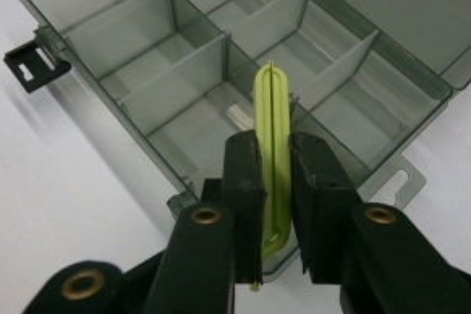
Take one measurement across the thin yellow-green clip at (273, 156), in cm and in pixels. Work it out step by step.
Physical size ≈ 4.7 cm
Edge pixels: (269, 62), (278, 249)
Size in the image = √((278 - 269)² + (249 - 62)²) = 187 px
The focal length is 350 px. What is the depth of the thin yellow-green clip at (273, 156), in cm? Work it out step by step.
Depth = focal length · physical size / size in the image = 350 · 4.7 / 187 = 8.8 cm
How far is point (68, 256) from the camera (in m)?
0.168
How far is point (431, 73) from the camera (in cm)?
17.4
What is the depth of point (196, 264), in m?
0.056
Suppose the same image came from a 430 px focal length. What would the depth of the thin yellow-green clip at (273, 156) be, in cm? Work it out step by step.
Depth = focal length · physical size / size in the image = 430 · 4.7 / 187 = 10.8 cm
